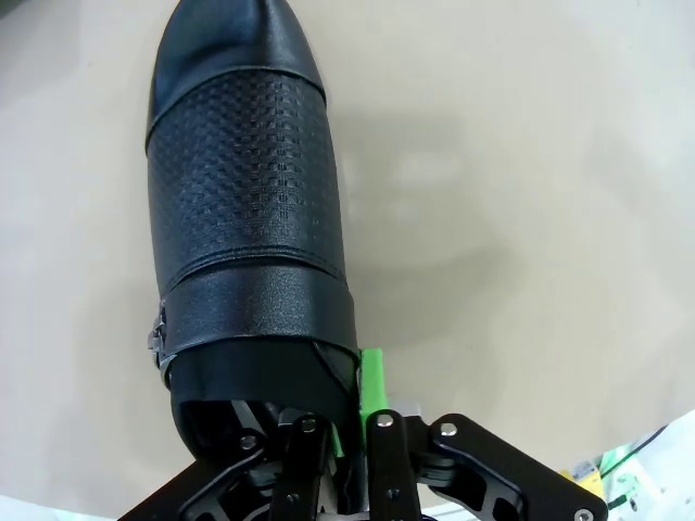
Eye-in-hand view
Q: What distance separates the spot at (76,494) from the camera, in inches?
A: 9.5
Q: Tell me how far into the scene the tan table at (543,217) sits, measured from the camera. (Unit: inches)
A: 7.7
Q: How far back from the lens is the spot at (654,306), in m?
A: 0.214
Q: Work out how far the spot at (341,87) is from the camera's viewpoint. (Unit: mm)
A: 176
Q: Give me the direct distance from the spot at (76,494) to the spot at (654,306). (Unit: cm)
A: 48.0
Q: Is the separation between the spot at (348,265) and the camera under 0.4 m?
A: yes
